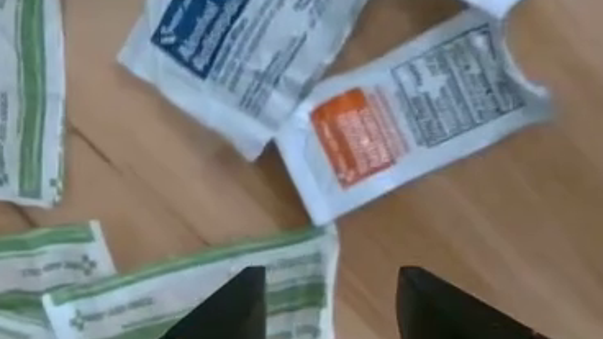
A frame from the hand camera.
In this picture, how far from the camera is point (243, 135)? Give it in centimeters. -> 13.5
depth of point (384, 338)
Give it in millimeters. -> 142
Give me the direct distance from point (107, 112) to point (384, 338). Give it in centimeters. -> 9.9
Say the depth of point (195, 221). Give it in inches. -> 5.8
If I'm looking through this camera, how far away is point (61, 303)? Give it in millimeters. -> 158
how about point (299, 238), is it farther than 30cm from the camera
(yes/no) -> No
